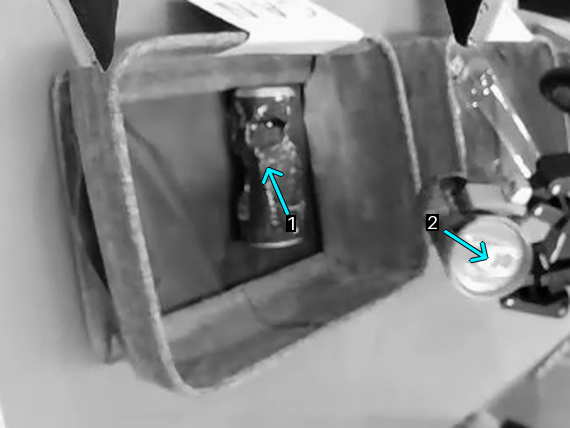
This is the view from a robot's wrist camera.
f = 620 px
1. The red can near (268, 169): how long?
12.6 cm.
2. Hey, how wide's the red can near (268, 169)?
5.0 cm.
